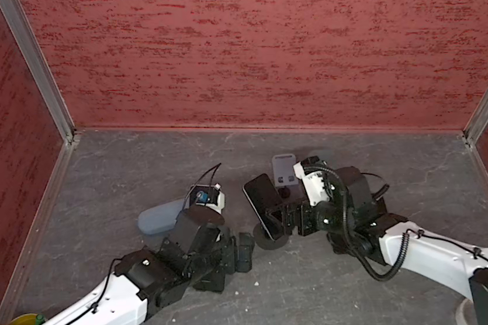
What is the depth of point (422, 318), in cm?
89.8
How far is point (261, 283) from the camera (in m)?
0.940
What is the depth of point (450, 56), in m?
1.068
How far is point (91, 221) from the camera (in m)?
1.041
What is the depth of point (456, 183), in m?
1.127
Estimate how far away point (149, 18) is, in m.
0.987
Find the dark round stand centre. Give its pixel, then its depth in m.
(261, 236), 0.978 m
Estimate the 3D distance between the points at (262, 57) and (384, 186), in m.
0.485
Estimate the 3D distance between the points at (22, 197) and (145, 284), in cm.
65.0
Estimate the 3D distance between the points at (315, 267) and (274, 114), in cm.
47.0
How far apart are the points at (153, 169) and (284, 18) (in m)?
0.516
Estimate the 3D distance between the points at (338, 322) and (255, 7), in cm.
71.3
